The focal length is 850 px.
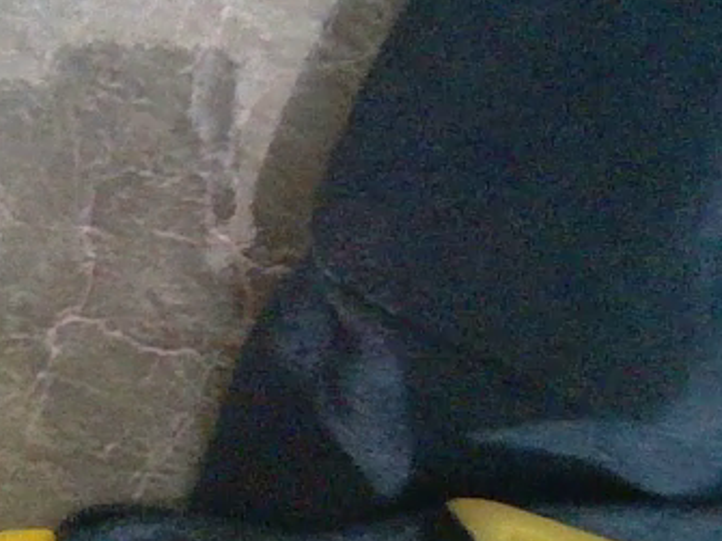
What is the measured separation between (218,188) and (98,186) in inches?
0.54

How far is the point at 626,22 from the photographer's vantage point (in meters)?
0.092

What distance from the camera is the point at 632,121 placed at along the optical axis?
92 millimetres

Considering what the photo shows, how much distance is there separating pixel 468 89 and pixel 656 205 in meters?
0.023

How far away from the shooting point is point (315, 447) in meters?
0.099

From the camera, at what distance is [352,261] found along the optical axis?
0.320 ft

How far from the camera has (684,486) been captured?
0.352 feet

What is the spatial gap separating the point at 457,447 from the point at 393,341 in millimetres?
14

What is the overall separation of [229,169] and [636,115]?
0.044 m

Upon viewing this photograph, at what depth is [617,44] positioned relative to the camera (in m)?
0.092

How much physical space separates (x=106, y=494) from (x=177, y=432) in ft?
0.037

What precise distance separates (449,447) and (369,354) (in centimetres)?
1.4

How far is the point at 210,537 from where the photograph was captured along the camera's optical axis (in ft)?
0.322

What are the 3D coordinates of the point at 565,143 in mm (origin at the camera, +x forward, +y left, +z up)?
(94, -21, 14)

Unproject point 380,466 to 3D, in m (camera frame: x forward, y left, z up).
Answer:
(0.099, -0.002, -0.022)

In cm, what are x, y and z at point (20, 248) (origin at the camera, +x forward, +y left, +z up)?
(9.1, 3.8, 0.2)

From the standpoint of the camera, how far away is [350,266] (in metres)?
0.098

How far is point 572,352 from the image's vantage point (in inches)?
3.78
